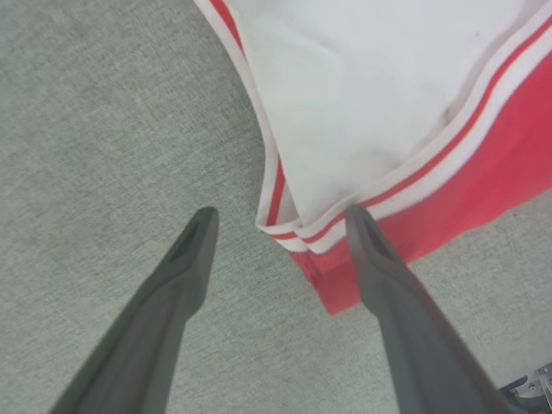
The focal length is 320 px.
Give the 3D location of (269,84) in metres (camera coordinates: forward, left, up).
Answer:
(0.113, 0.002, 0.044)

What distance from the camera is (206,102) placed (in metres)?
0.122

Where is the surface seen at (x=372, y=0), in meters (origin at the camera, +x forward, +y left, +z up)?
(0.105, -0.033, 0.071)

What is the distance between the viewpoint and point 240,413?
0.174 metres

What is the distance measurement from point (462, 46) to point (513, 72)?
2.0cm

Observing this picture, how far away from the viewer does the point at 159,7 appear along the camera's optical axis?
114 mm

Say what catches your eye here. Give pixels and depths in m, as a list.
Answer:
- bare grey bench (6, 130): 0.128 m
- garment (401, 64): 0.109 m

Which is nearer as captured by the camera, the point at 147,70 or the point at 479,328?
the point at 147,70

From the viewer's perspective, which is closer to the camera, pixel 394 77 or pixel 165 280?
pixel 165 280

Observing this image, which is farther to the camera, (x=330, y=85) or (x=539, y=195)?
(x=539, y=195)

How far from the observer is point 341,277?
138 millimetres

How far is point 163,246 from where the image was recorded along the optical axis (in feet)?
0.461

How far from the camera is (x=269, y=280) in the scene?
14.6 cm

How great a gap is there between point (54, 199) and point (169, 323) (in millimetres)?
96

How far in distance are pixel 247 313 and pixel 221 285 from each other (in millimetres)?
19

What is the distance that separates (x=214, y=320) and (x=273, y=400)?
5.9 centimetres

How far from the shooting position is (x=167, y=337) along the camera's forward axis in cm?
7.2

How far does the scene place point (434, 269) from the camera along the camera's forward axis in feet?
0.478
